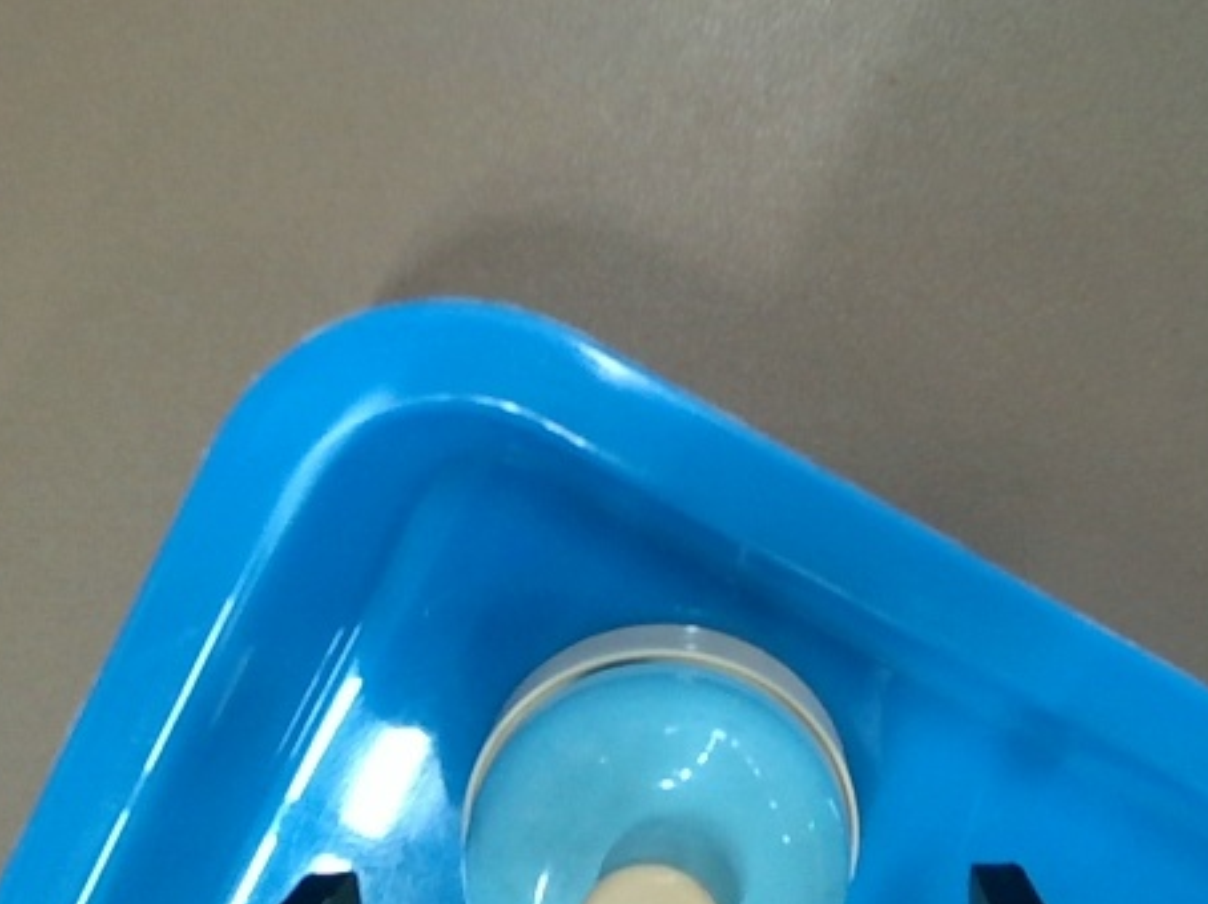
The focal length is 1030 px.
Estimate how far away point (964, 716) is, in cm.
17.6
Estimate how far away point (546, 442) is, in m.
0.139
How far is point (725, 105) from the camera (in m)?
0.160
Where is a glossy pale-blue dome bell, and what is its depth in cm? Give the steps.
Location: (658, 833)
Endpoints: (464, 840), (855, 840)
Size in pixels = 855 - 464 = 391 px
True size ≈ 5.8 cm
Depth = focal length * true size / size in pixels = 1030 * 5.8 / 391 = 15.3 cm
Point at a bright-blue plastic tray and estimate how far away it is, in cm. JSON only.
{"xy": [195, 668], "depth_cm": 13.7}
